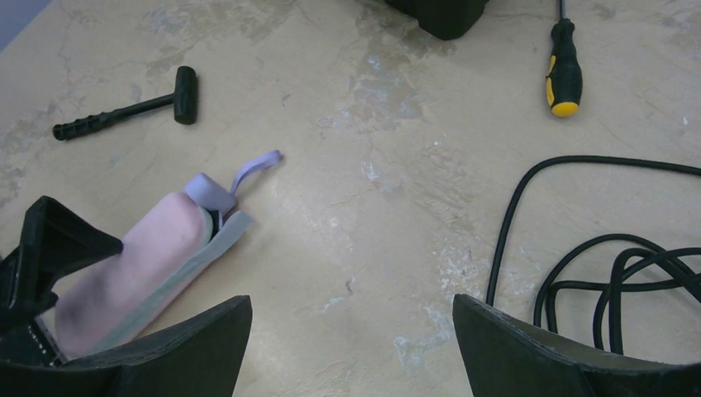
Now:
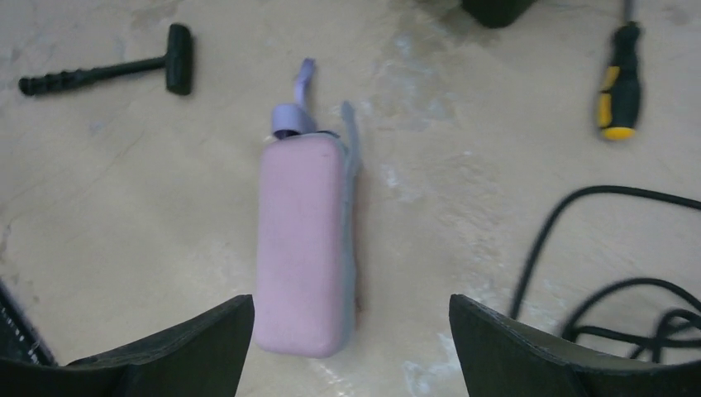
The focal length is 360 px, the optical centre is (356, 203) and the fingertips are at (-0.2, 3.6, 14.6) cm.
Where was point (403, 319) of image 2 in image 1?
[391, 297]
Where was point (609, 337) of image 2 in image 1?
[582, 288]
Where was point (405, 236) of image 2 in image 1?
[388, 221]
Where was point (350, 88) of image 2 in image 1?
[331, 102]
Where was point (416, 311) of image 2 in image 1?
[402, 288]
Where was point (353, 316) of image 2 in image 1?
[345, 299]
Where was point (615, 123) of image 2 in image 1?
[558, 100]
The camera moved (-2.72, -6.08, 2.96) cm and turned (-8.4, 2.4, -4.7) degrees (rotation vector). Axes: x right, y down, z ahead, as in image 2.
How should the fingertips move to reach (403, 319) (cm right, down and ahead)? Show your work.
In image 1: (391, 297)
Lens distortion: small
With the camera's turn undone = (391, 297) rotated by (8.4, -2.4, 4.7) degrees = (370, 244)
Parallax in y = 244 − 319 = -75 px
Pixels from centre = 244 − 203 = 41 px
Depth = (focal length × move down − pixels from centre × move ahead) ÷ parallax = (360 × (-6.08) − 41 × 2.96) ÷ (-75) = (-2188.8 − 121.36) ÷ (-75) = -2310.16 ÷ (-75) = 30.8 cm
Right of the camera = (x − centre x) × depth ÷ focal length = (403 − 356) × 30.8 ÷ 360 = 4.0 cm
Down from the camera = (y − centre y) × depth ÷ focal length = (319 − 203) × 30.8 ÷ 360 = 9.9 cm
Offset = (right, down, depth) − fingertips = (4.0, 9.9, 30.8) − (-0.2, 3.6, 14.6) = (4.2, 6.3, 16.2) cm
Between the fingers? no
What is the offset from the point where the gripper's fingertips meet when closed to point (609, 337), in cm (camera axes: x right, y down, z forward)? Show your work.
In image 1: (582, 288)
Lens distortion: small
With the camera's turn undone = (582, 288) rotated by (8.4, -2.4, 4.7) degrees = (551, 249)
Parallax in y = 249 − 337 = -88 px
Pixels from centre = 249 − 203 = 46 px
Depth = (focal length × move down − pixels from centre × move ahead) ÷ parallax = (360 × (-6.08) − 46 × 2.96) ÷ (-88) = (-2188.8 − 136.16) ÷ (-88) = -2324.96 ÷ (-88) = 26.4 cm
Right of the camera ≈ 18.8 cm
Down from the camera ≈ 10.0 cm
Offset = (right, down, depth) − fingertips = (18.8, 10.0, 26.4) − (-0.2, 3.6, 14.6) = (19.0, 6.4, 11.8) cm
Between the fingers? no
